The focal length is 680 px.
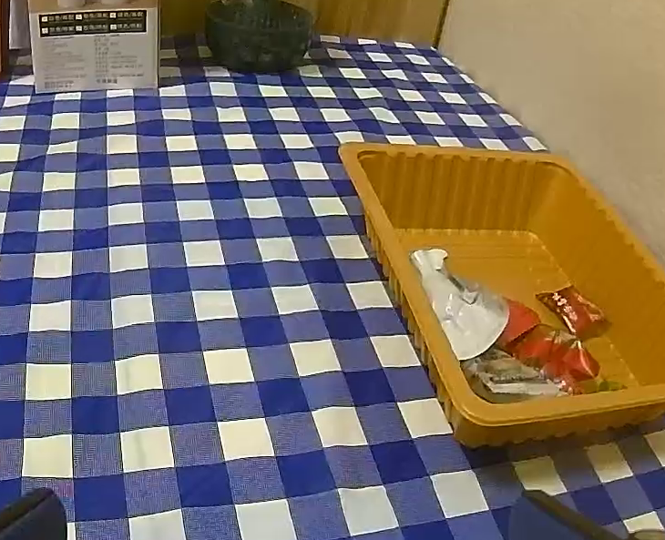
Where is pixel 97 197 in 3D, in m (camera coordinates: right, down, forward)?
(-0.189, -0.061, 0.527)

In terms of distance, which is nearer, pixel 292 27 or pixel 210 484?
pixel 210 484

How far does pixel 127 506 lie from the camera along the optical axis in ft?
1.046

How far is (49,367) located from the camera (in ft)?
1.258

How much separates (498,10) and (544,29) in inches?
3.89

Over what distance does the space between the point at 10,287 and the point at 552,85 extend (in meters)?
0.594

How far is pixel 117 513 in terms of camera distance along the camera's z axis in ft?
1.035

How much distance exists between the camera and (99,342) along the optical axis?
1.337 ft

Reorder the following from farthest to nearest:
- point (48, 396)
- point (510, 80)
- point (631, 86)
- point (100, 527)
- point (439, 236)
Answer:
point (510, 80)
point (631, 86)
point (439, 236)
point (48, 396)
point (100, 527)

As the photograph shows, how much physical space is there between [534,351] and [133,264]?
28.0cm

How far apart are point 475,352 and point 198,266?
8.03 inches

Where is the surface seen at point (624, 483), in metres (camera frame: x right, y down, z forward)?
(0.185, 0.129, 0.382)

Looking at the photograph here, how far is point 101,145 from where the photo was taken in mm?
589

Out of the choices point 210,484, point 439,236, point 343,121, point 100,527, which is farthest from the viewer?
point 343,121

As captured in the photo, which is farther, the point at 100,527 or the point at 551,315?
the point at 551,315

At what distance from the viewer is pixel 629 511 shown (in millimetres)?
365

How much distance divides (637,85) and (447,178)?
0.235 m

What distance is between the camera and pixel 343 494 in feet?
1.142

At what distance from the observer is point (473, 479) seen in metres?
0.369

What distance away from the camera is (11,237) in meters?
0.470

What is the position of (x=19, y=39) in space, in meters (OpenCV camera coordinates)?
(-0.371, -0.287, 0.728)

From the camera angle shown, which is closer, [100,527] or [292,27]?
[100,527]

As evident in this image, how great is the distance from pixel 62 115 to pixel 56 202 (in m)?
0.155
